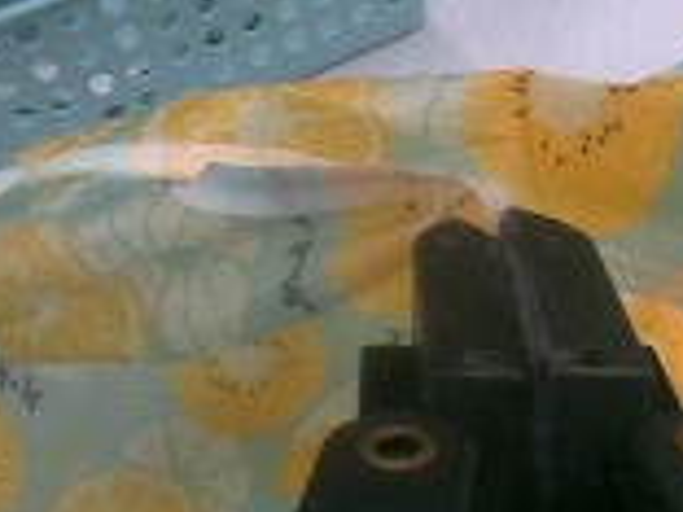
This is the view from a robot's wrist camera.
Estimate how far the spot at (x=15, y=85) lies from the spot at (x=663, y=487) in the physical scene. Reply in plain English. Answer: Best guess: 30.6 centimeters.
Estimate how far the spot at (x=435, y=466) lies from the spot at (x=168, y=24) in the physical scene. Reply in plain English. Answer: Best guess: 29.8 centimeters.
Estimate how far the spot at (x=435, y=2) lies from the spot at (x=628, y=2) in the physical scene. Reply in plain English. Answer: Best guess: 8.2 centimeters.
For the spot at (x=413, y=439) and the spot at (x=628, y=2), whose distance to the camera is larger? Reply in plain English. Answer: Farther: the spot at (x=628, y=2)
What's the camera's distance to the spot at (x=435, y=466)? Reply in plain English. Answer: The camera is 6.9 centimeters from the spot at (x=435, y=466).
